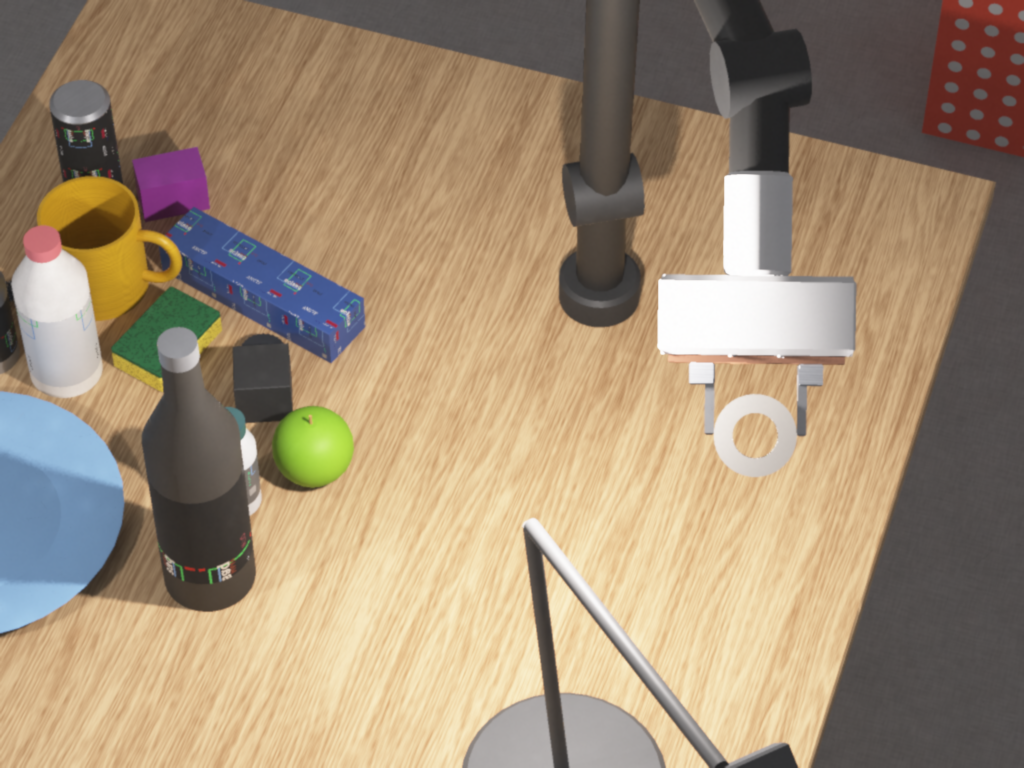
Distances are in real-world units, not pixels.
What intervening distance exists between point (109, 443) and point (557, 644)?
0.431m

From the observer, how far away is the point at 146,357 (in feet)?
8.305

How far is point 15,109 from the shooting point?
3.630 metres

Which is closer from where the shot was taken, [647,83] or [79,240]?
[79,240]

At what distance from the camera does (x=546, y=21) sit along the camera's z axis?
3.725 metres

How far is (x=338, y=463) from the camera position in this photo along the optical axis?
244.3cm

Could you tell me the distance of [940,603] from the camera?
3174 millimetres

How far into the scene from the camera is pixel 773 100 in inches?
80.72

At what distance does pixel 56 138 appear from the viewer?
8.512ft

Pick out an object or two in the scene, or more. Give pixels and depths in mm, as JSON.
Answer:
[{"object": "block", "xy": [171, 184], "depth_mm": 2634}, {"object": "sponge", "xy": [154, 321], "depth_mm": 2556}]

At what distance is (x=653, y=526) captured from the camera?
2.453m

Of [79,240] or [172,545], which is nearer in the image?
[172,545]

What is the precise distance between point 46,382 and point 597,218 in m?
0.493

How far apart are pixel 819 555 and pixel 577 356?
28.9 centimetres

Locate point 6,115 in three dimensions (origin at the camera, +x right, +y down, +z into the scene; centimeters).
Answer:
(-62.2, -33.1, 362.4)

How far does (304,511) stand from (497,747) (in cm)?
29.1

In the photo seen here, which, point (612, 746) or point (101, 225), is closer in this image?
point (612, 746)

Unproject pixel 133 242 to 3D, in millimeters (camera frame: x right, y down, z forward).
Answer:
(-327, -122, 2546)
